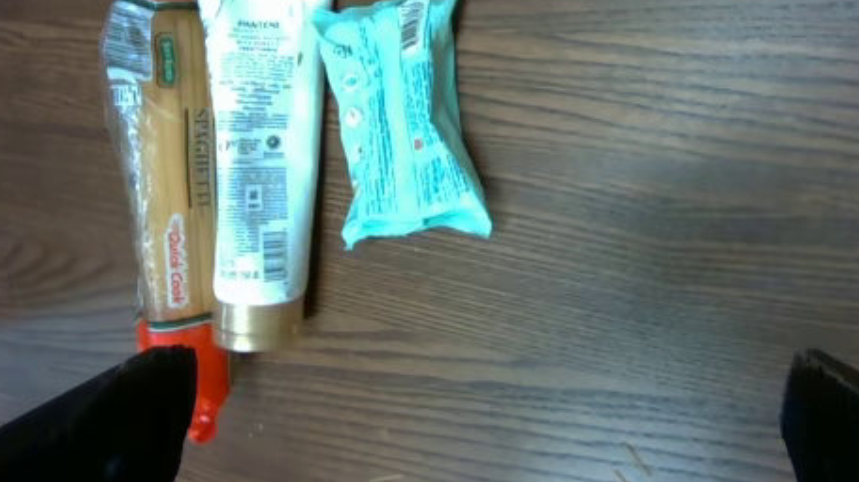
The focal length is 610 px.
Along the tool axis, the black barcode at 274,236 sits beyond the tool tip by 20 cm.
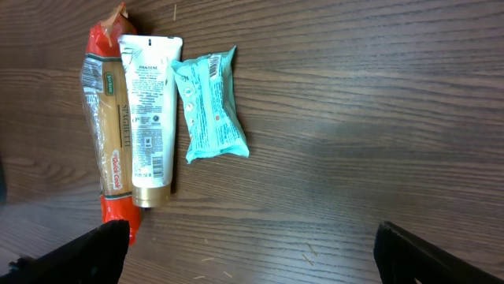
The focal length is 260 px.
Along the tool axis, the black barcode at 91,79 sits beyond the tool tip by 24 cm.
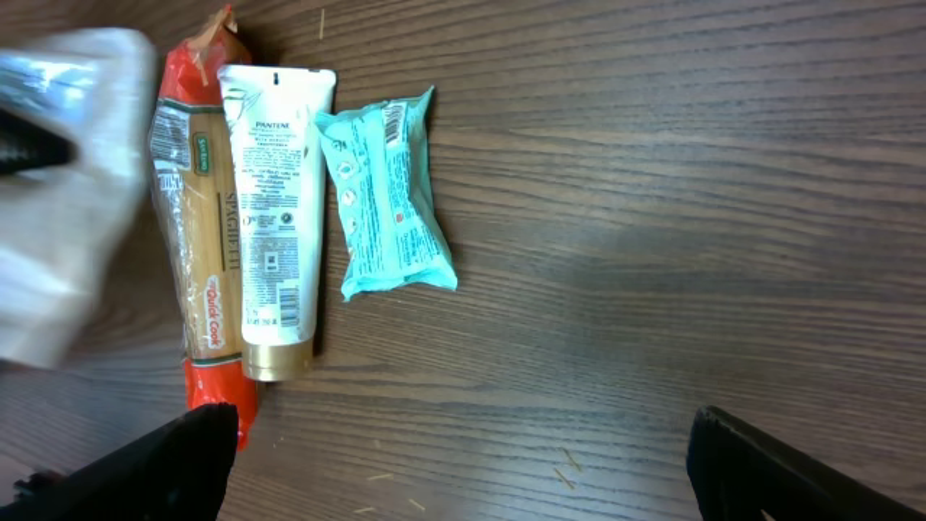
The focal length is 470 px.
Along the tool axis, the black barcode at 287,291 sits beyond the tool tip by 21 cm.
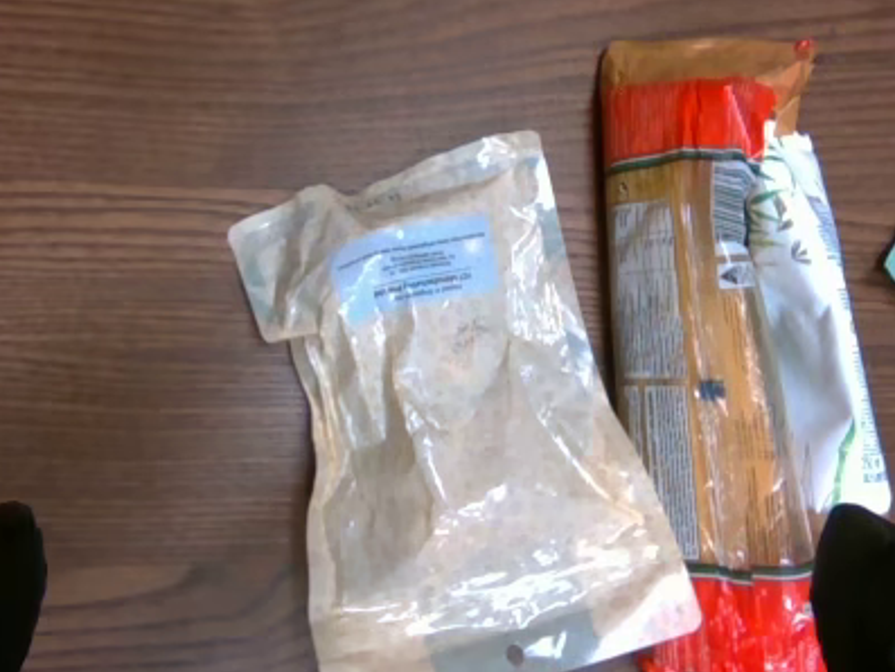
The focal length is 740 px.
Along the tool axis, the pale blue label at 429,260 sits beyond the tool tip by 21 cm.
